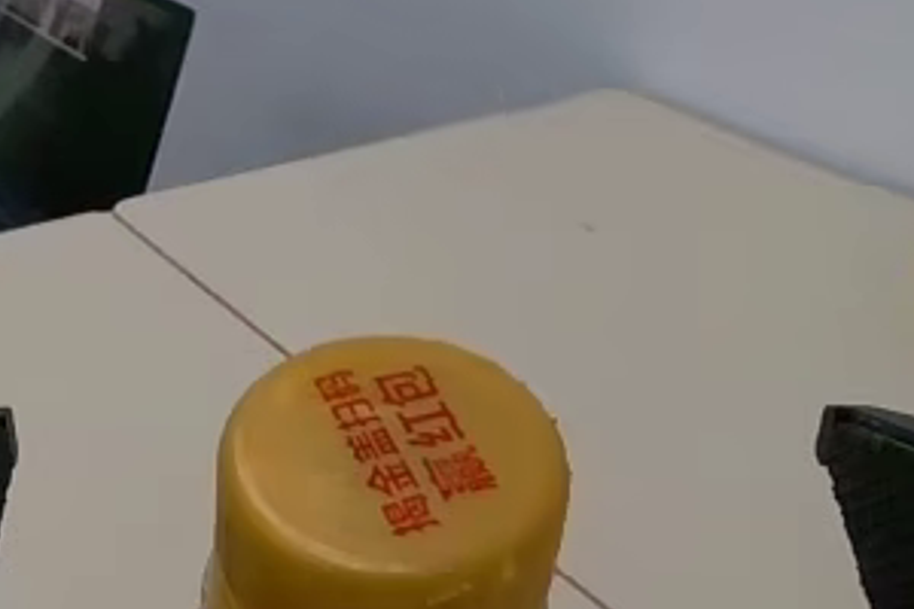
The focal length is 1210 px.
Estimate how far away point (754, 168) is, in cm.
73.0
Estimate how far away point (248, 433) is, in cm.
8.5
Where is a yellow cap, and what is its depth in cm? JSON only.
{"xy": [388, 470], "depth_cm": 8.3}
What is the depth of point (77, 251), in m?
0.631
